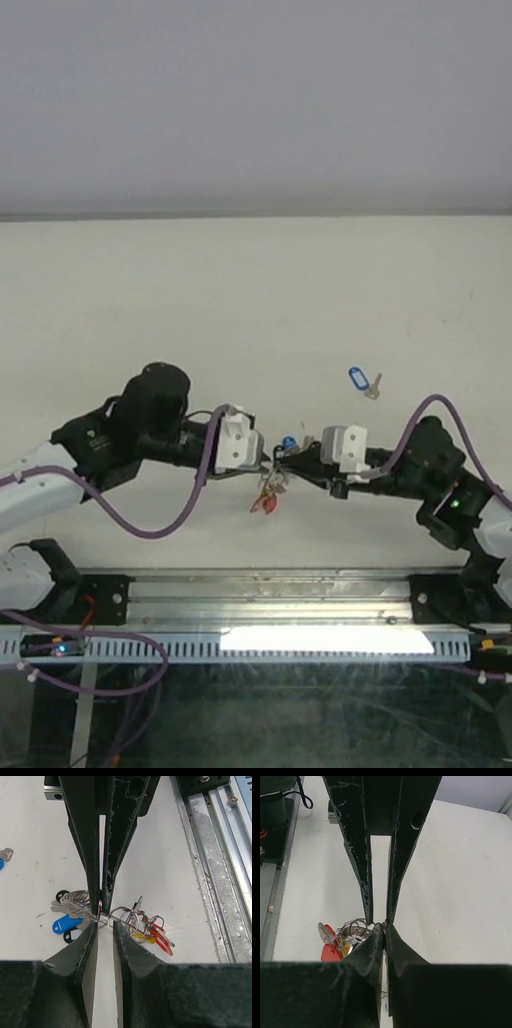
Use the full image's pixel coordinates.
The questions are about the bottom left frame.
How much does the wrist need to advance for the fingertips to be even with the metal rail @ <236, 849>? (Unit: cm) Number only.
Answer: 15.7
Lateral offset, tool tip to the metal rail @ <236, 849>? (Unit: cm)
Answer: right: 17.5
